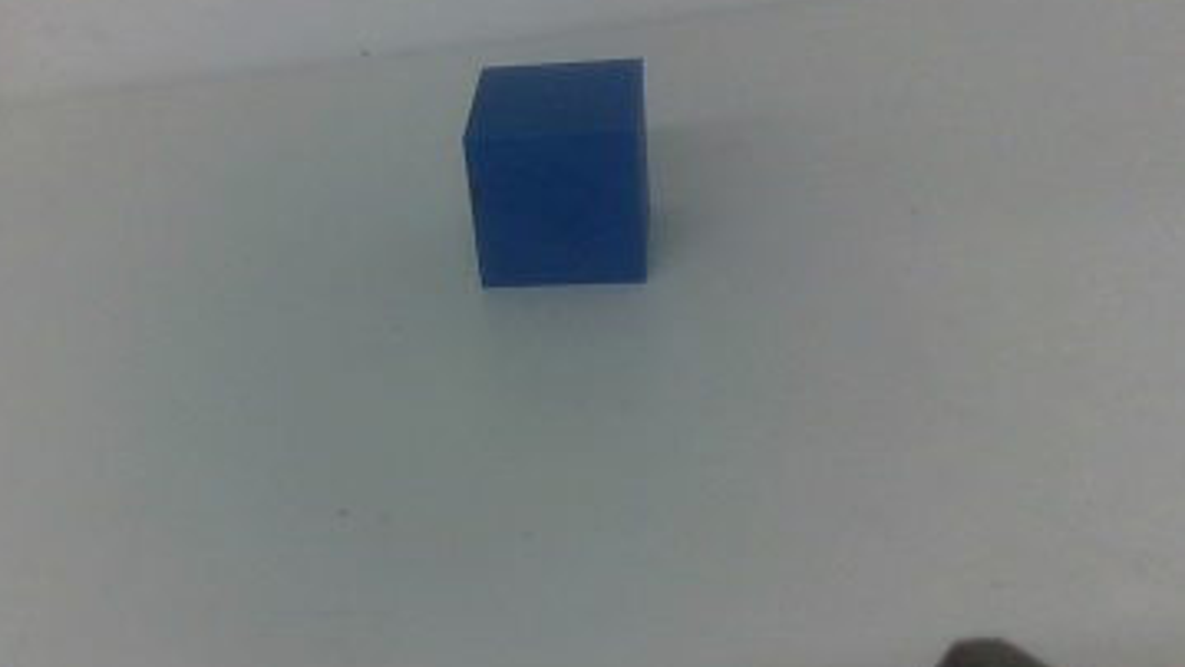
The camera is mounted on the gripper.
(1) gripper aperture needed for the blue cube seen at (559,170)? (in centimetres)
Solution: I'd put it at 5 cm.
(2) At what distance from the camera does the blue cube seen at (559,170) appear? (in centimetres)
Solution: Roughly 41 cm.
